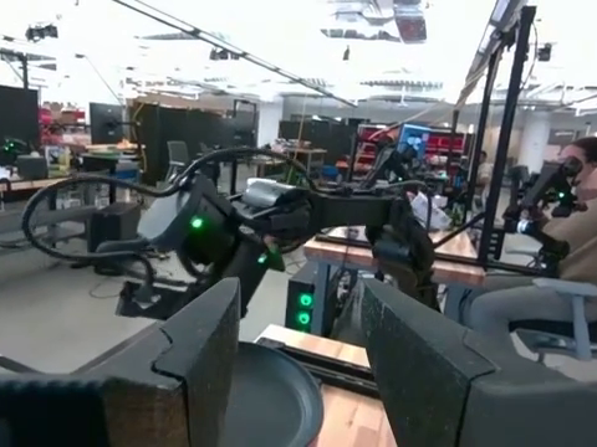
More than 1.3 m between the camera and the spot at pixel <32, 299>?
Yes.

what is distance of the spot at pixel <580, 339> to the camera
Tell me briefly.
About 1.86 m from the camera.

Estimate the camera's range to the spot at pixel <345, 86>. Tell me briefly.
Maybe 5.28 m.

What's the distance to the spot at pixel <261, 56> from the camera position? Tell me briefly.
Depth: 5.20 m.

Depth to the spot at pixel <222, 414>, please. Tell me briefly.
Maybe 0.08 m.

